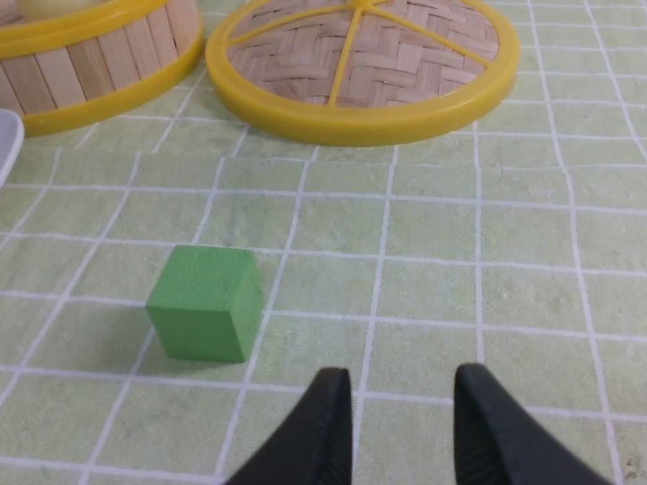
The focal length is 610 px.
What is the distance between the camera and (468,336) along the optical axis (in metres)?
0.256

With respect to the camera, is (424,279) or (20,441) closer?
(20,441)

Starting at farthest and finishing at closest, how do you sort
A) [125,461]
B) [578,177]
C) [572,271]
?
[578,177] > [572,271] > [125,461]

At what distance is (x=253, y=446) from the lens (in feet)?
0.754

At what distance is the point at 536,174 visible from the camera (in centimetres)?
32.6

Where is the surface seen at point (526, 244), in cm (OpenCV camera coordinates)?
(9.9, 0.1, 29.2)

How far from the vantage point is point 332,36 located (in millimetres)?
406

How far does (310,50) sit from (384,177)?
11.7 centimetres

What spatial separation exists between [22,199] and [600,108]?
34.5 cm

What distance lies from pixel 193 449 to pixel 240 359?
40 mm

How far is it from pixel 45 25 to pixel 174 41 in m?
0.085

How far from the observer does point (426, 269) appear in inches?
11.28

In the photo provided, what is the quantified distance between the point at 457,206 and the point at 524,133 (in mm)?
85

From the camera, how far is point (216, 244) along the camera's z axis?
31.3cm

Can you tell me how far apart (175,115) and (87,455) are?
0.237 meters

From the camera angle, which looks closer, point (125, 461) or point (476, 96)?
point (125, 461)

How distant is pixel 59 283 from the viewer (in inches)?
11.91

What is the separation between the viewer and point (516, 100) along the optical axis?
0.392m

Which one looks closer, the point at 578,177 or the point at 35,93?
the point at 578,177

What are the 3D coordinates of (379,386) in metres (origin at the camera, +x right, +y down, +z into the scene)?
(0.023, 0.058, 0.243)

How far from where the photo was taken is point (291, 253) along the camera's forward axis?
0.993 ft

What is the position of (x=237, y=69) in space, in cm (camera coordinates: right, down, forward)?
(-5.6, -11.4, 41.2)

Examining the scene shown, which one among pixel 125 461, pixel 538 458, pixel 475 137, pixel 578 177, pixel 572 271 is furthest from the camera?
pixel 475 137
